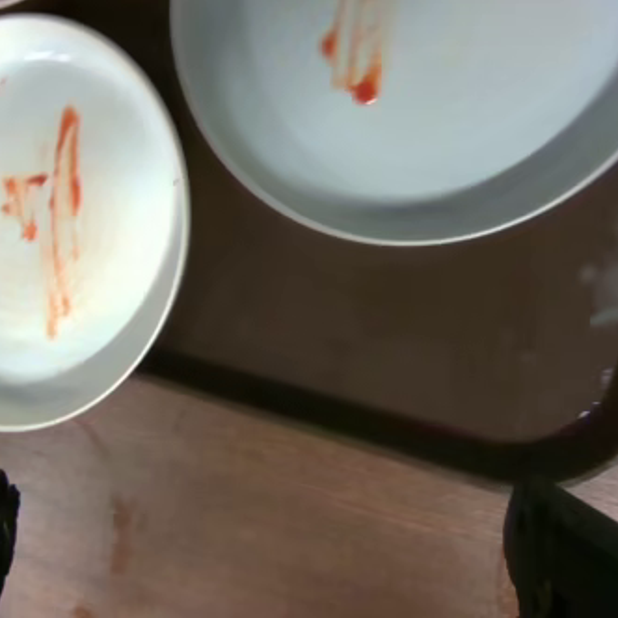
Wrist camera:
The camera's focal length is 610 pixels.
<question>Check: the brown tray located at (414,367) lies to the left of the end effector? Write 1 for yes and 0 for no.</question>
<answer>0</answer>
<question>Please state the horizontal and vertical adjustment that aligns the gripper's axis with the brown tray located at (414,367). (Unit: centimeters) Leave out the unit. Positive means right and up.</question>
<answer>[6, -7]</answer>
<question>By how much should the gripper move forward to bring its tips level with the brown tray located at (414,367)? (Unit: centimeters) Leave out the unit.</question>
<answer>14</answer>
